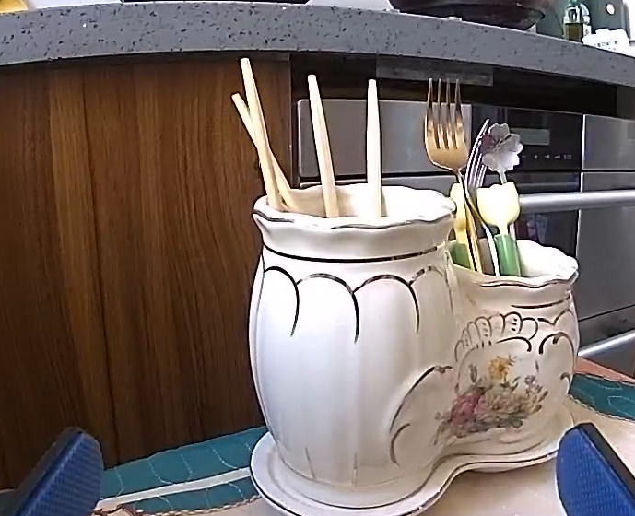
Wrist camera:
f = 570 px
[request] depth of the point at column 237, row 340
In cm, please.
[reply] The point at column 237, row 340 sits about 53.2 cm away.
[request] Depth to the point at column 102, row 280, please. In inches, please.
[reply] Around 18.4 in.
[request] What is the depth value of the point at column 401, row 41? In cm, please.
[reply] Maybe 50.5 cm.
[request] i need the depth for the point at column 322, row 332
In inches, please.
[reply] The camera is 8.3 in from the point at column 322, row 332.
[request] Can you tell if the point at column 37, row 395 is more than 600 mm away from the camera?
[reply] No
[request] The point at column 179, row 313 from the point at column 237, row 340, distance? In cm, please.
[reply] Approximately 6.4 cm.
